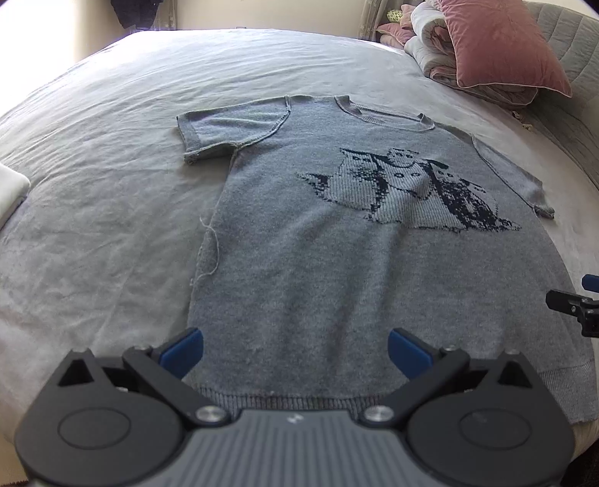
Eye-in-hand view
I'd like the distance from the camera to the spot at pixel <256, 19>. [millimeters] 1870 mm
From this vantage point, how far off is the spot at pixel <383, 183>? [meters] 0.319 m
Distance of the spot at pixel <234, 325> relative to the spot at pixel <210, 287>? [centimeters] 3.7 cm
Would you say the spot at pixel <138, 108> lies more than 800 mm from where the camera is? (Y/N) N
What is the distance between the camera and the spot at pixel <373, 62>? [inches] 32.8 in
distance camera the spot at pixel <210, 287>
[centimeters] 20.8 cm
